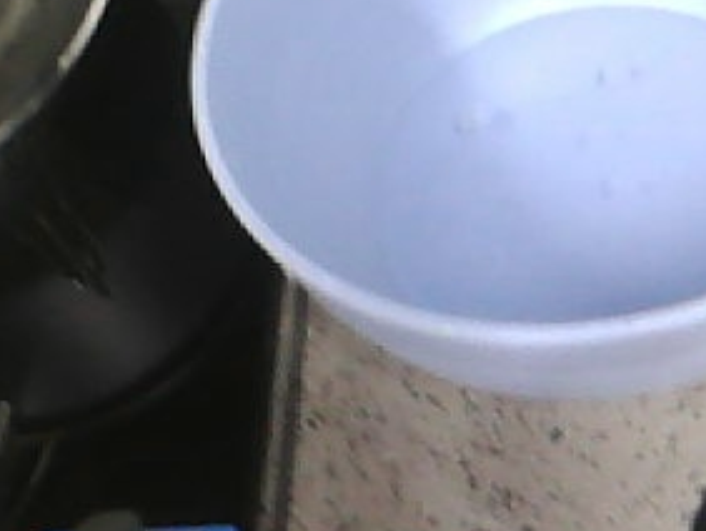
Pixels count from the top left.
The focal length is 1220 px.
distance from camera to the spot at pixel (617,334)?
19.0 cm.

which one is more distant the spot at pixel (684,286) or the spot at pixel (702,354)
The spot at pixel (684,286).

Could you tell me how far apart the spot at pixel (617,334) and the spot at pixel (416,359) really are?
4.7 cm.

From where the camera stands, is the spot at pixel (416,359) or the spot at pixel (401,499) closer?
The spot at pixel (416,359).

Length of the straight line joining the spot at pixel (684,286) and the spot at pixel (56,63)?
18.8 cm.

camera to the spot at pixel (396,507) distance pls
26.4 cm.

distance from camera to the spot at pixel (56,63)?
35.1 cm.

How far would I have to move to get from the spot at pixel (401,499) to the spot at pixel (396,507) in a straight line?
0.2 cm.

